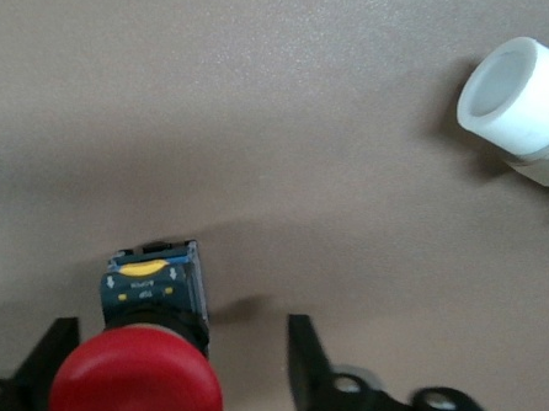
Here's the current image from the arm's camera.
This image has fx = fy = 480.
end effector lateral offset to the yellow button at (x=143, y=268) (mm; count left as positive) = 11
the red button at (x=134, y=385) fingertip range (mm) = 61
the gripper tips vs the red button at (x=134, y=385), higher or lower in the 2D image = higher
